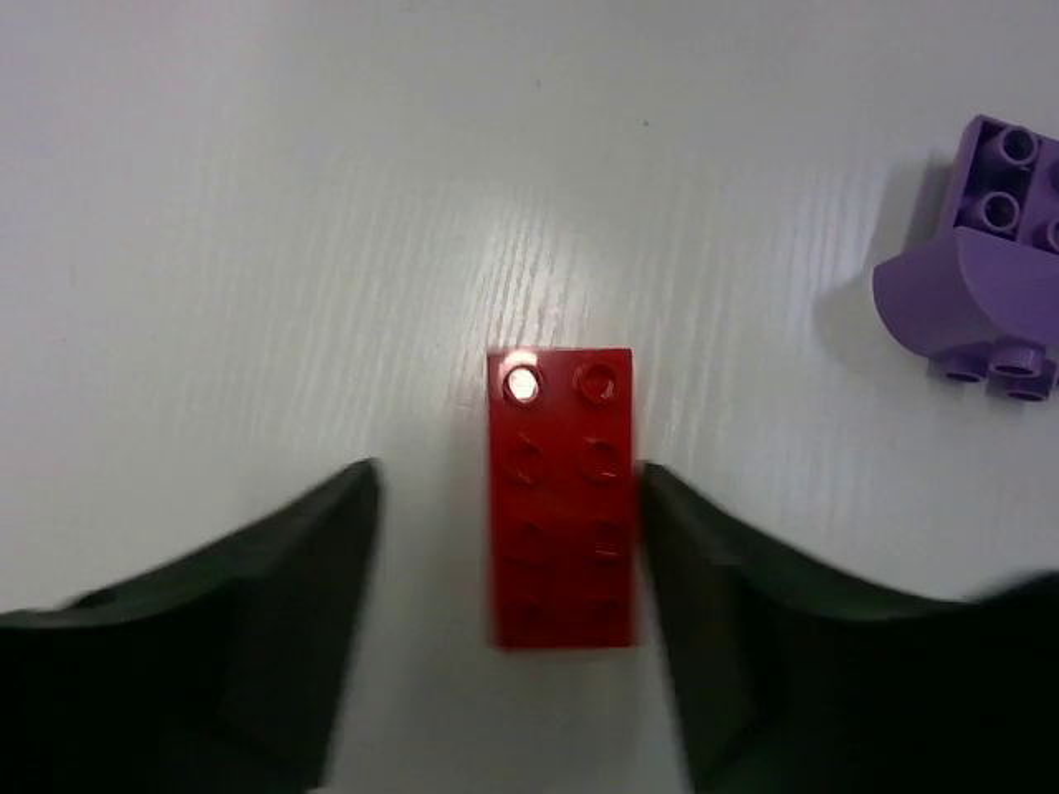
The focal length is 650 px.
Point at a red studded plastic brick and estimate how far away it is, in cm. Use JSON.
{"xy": [560, 404], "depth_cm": 13.6}
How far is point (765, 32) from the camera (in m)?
0.164
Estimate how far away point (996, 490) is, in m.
0.157
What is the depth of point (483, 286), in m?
0.156
